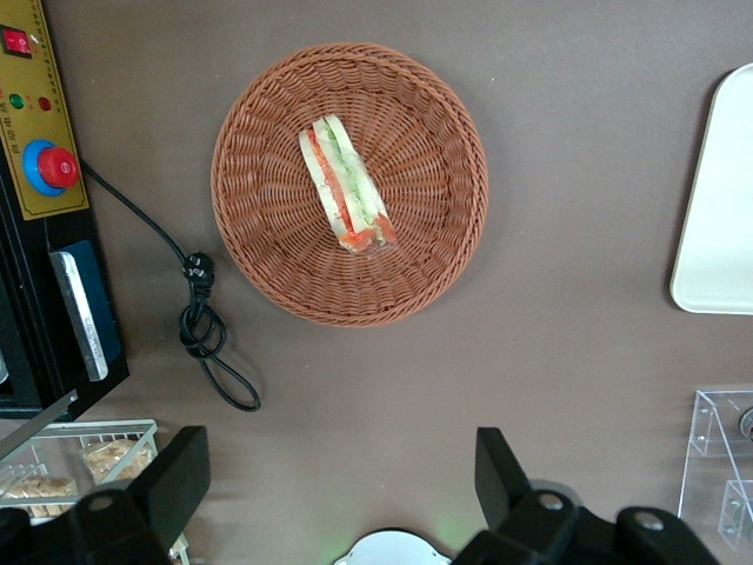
[request] If a robot asked for the leftmost of the plug and the sandwich picked the plug, did it make a mistake?
[1] no
[2] yes
[reply] 1
[request] Would a robot be mistaken if it reported that the plug appears right of the sandwich in the camera image?
[1] yes
[2] no
[reply] 1
[request] Say someone nudges the round reddish-brown basket at pixel [260, 224] straight away from the middle of the picture. Would it slide left or right?
[1] left
[2] right
[reply] 1
[request] To keep the part of the round reddish-brown basket at pixel [260, 224] in the shot while discarding one half, right or left, which half goes?
[1] left
[2] right
[reply] 2
